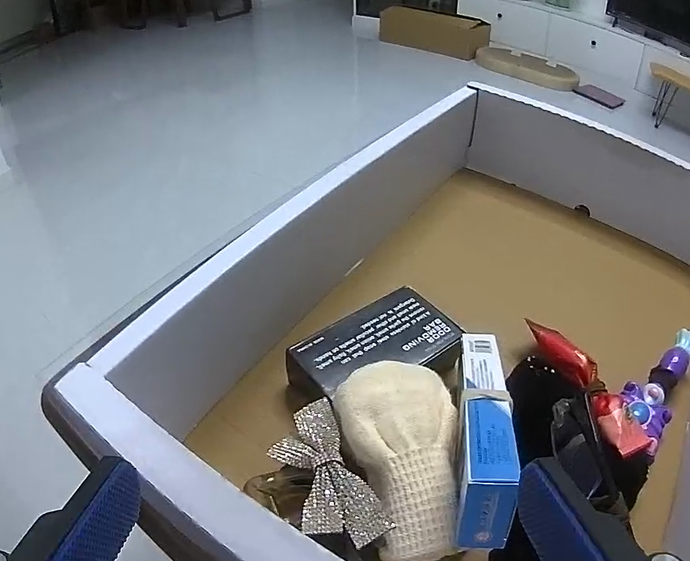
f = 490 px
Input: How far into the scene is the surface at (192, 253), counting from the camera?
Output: 47.7 inches
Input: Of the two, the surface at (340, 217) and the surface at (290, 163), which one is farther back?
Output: The surface at (290, 163)
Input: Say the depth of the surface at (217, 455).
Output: 10.3 inches
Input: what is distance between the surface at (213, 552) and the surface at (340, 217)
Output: 9.5 inches
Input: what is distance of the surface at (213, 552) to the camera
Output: 5.7 inches
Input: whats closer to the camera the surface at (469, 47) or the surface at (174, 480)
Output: The surface at (174, 480)
